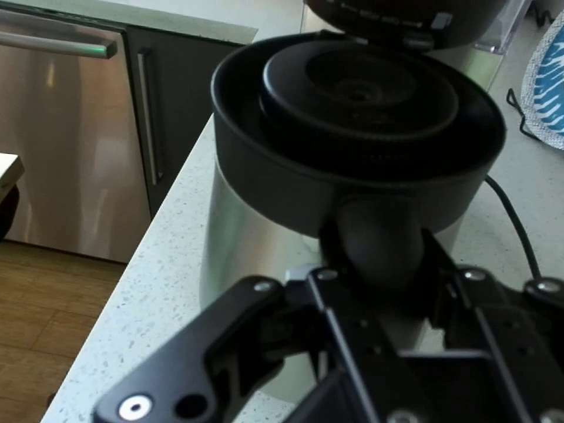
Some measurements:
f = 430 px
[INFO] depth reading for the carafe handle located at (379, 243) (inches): 5.2
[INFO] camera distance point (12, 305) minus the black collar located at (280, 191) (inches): 46.9
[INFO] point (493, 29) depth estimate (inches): 12.0
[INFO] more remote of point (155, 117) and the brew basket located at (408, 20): point (155, 117)
